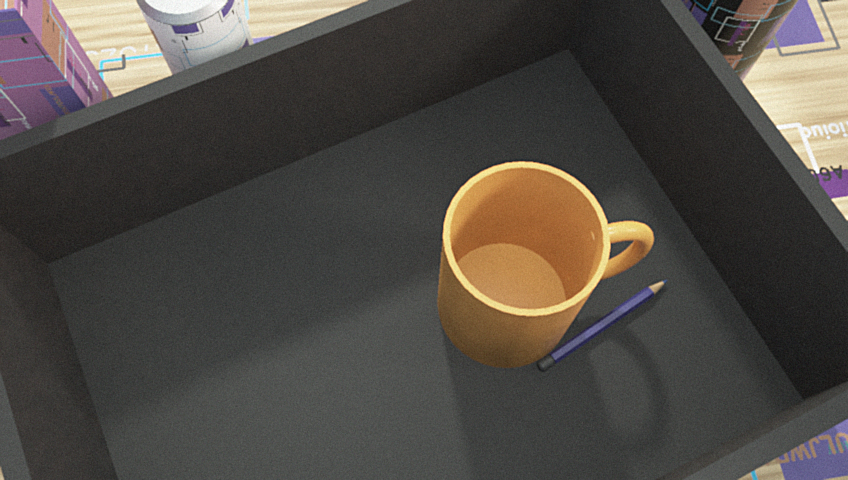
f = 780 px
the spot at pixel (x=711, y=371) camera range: 47.2 cm
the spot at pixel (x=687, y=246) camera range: 50.3 cm
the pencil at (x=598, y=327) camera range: 47.5 cm
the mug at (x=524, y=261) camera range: 49.4 cm
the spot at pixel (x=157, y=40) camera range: 43.5 cm
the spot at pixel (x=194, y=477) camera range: 44.5 cm
